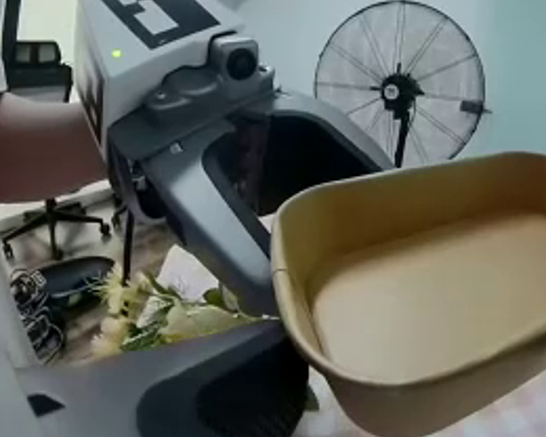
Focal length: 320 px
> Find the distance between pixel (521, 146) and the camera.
about 1.63 m
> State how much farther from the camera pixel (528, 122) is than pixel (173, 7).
about 1.38 m
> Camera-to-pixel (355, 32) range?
about 1.23 m
